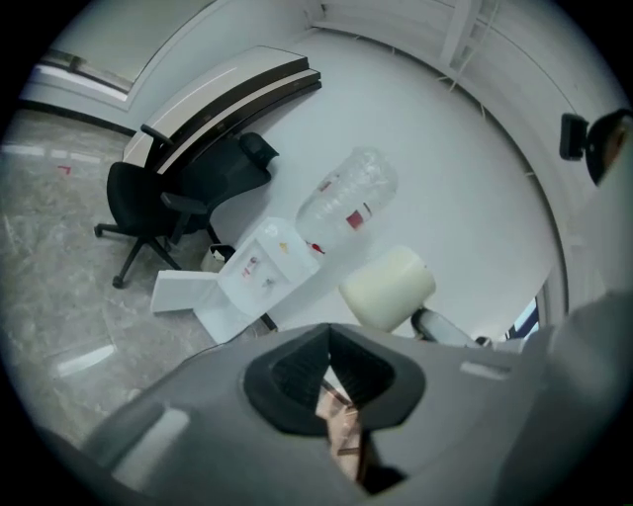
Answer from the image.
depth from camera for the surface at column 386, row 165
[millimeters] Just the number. 485
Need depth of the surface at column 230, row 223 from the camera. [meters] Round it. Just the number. 1.15
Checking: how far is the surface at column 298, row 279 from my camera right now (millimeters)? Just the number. 555
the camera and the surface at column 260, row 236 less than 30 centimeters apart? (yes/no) No.
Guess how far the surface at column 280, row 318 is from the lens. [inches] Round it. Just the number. 42
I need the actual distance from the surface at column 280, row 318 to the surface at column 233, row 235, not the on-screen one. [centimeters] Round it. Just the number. 79
